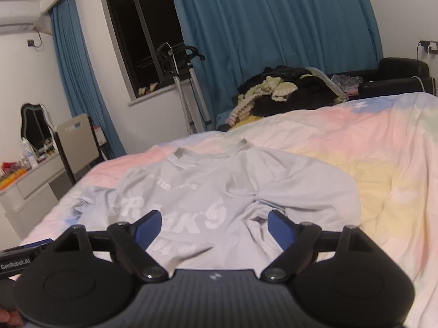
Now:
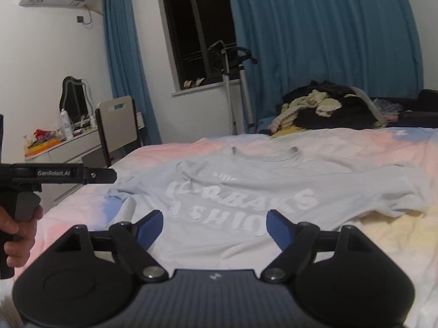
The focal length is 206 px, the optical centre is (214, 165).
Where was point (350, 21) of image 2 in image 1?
[298, 2]
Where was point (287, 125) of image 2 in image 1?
[245, 116]
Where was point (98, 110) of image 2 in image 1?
[56, 133]
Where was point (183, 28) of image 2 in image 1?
[131, 36]
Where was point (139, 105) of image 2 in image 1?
[98, 120]
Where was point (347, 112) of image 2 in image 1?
[304, 93]
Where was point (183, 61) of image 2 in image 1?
[135, 69]
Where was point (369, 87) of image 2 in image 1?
[325, 65]
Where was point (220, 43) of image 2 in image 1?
[166, 45]
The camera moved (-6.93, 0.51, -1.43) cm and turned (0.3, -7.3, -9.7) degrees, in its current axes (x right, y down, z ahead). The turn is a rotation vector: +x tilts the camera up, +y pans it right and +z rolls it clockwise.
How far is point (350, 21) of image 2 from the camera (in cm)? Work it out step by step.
Match in image 1: (298, 2)
Lens distortion: too large to triangulate
Depth ~ 103.6 cm
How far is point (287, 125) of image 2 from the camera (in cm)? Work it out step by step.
Match in image 1: (245, 116)
Lens distortion: too large to triangulate
Depth ~ 128.5 cm
